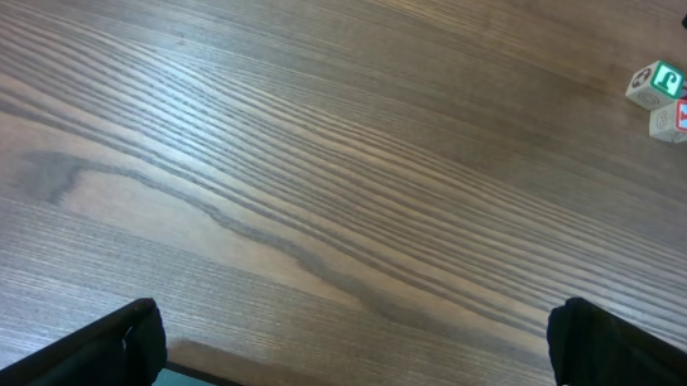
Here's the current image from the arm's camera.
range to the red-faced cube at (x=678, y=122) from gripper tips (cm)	39.3
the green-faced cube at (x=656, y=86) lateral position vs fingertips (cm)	26.4 to the right
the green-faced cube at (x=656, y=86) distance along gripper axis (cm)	29.6
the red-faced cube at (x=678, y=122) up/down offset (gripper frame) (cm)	4.3 down
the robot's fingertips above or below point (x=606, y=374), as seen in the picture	above
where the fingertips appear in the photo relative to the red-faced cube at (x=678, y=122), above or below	below
